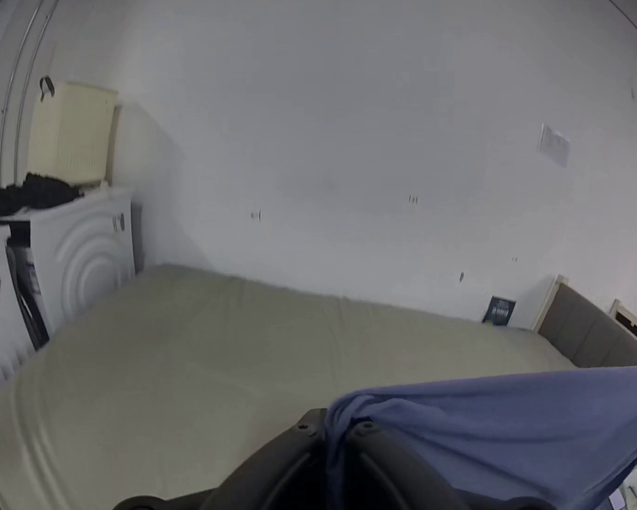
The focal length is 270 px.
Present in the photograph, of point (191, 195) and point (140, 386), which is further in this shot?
point (191, 195)

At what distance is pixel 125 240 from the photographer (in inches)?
41.40

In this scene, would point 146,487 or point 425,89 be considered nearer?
point 146,487

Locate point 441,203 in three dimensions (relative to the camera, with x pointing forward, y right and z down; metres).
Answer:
(1.087, 0.535, -0.242)

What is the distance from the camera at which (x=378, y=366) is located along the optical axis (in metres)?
0.717

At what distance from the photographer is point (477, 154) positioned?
1.007 m

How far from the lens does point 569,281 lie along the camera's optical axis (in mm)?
1075

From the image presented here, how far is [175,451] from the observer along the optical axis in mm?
361

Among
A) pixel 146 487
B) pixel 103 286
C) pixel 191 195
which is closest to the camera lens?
pixel 146 487

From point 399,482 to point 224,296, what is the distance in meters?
0.998

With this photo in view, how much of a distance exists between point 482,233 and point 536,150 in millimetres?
535

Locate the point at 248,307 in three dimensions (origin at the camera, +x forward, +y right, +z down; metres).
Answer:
(0.924, -0.255, 0.183)

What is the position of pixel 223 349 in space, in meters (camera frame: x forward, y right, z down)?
(0.674, -0.268, 0.255)

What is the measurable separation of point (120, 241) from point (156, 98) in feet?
2.361

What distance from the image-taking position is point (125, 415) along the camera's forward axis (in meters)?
0.396

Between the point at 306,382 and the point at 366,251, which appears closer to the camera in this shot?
the point at 306,382

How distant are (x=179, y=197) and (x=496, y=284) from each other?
1.639m

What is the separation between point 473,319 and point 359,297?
0.643 metres

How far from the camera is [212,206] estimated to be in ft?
3.864

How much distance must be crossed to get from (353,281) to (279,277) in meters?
0.346

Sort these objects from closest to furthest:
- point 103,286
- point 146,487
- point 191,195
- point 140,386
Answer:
point 146,487 < point 140,386 < point 103,286 < point 191,195

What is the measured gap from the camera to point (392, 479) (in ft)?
0.172

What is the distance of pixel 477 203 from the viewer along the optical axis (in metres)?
1.066
